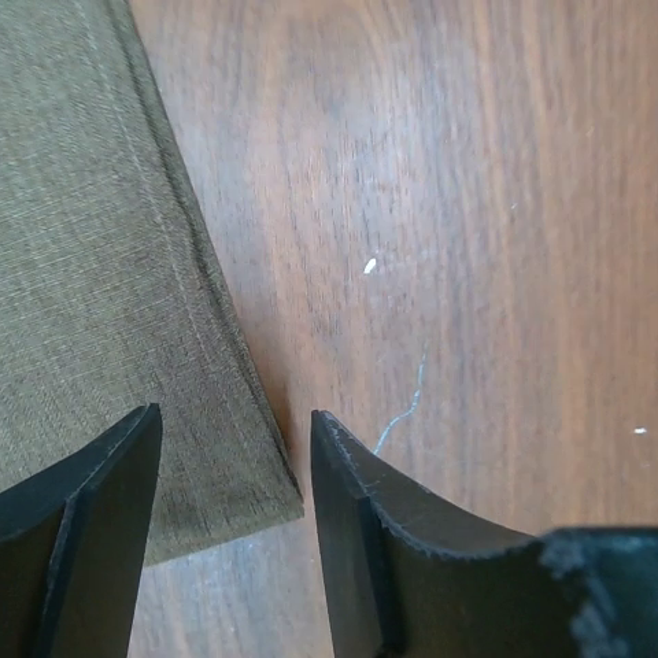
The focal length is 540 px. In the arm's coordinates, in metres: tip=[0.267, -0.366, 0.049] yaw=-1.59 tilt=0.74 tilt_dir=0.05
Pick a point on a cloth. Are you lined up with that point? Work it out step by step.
Cloth: pixel (22, 287)
Spot straight below the gripper: (244, 396)
Error right in the image ~ -0.074 m
Error up in the image ~ 0.036 m
Image right, in the arm's axes = (cos(yaw), sin(yaw)) = (cos(-1.59), sin(-1.59)) = (-0.019, -1.000)
Image up, in the arm's axes = (-sin(yaw), cos(yaw)) = (1.000, -0.019)
Move = error right * image right + error up * image up = -0.074 * (-0.019, -1.000) + 0.036 * (1.000, -0.019) = (0.037, 0.073) m
Target = tip + move = (0.267, -0.366) + (0.037, 0.073) = (0.304, -0.293) m
Distance to move = sqrt(0.037**2 + 0.073**2) = 0.082 m
Lined up (within 0.02 m)? 0.082 >= 0.02, so no
